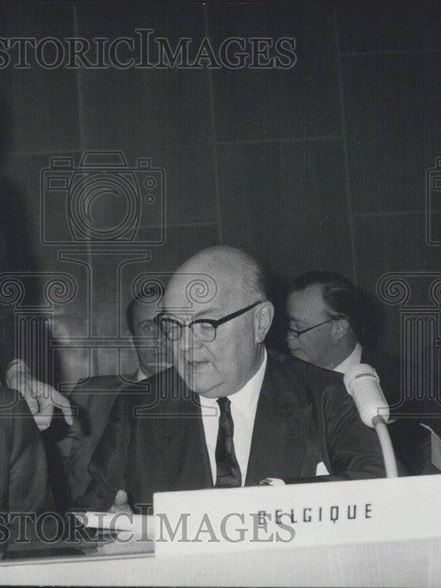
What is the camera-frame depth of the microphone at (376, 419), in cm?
168.0
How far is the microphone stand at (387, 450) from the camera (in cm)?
166.5
